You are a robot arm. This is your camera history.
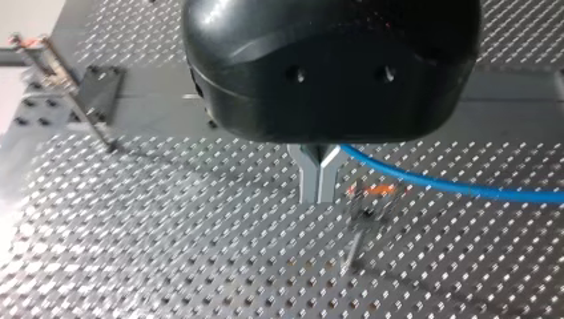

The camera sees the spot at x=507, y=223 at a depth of 16.8 in.
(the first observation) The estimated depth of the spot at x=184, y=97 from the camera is 20.7 in.
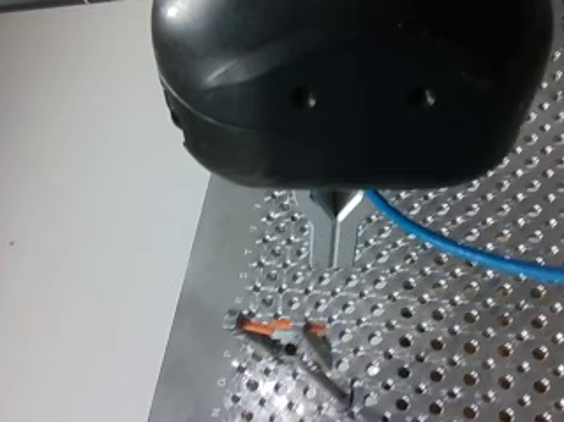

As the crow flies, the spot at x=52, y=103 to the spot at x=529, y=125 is 19.0 in.
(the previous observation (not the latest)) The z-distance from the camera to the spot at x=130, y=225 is 17.1 in.
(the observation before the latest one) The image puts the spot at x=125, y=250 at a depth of 16.6 in.
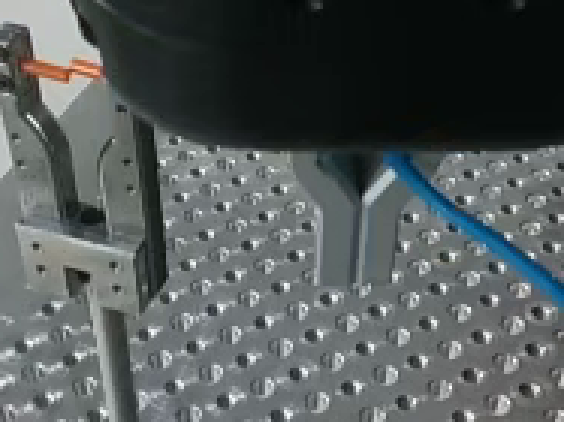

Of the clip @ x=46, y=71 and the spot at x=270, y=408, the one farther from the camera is the spot at x=270, y=408.
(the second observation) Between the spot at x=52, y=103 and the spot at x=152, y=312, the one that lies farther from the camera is the spot at x=52, y=103.
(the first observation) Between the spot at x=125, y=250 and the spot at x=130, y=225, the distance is 1.1 in.
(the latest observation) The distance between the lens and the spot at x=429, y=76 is 3.3 in.
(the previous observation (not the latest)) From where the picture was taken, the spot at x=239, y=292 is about 15.9 in away.
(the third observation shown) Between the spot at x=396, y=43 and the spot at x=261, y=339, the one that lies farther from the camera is the spot at x=261, y=339.
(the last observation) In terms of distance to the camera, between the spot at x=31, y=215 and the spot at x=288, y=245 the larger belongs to the spot at x=288, y=245.
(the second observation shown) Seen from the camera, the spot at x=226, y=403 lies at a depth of 14.4 in.
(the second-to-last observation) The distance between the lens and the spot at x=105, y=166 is 20.7 in.
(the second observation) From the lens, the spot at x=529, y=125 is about 15.9 in away.
